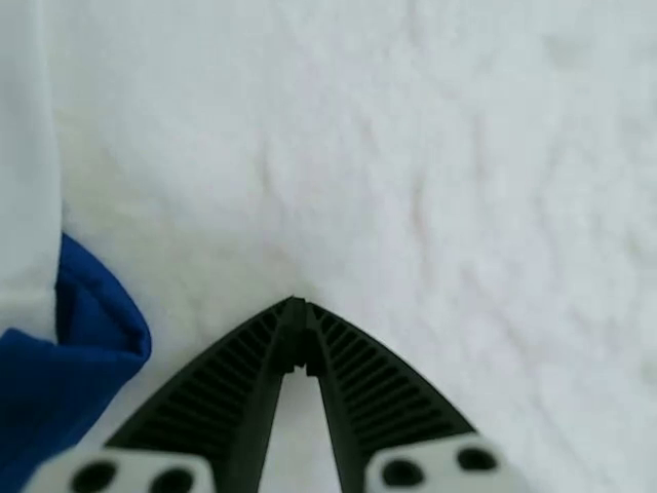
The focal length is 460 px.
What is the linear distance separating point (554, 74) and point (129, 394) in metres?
0.139

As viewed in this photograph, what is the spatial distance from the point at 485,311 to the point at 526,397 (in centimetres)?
2.6

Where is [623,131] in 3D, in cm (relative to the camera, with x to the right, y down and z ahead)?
(7.4, -2.9, 11.6)

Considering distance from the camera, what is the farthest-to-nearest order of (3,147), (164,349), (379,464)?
(164,349) > (3,147) > (379,464)

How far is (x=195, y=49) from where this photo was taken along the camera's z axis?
11.6 cm

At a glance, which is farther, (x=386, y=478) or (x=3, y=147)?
(x=3, y=147)

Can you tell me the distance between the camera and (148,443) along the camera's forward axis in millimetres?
80

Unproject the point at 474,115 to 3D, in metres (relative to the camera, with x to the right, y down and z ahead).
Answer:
(0.037, -0.033, 0.117)

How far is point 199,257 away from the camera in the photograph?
123 millimetres

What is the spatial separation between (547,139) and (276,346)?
8.4 centimetres

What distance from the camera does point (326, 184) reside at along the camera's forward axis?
120mm

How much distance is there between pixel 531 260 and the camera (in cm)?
12.1

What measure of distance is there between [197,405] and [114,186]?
0.064 metres

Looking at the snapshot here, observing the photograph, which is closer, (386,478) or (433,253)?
(386,478)

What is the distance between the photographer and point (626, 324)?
12.2 cm

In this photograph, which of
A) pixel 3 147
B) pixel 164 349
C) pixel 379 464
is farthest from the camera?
pixel 164 349

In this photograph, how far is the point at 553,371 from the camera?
4.89 inches

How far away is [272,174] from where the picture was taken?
120 millimetres

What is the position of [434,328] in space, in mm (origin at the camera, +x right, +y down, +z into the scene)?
(28, 22, 124)

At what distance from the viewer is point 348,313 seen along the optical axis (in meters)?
0.124

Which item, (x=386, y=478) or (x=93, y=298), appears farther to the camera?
(x=93, y=298)

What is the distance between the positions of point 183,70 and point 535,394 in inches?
4.91

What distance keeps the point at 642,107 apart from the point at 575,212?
0.030 meters
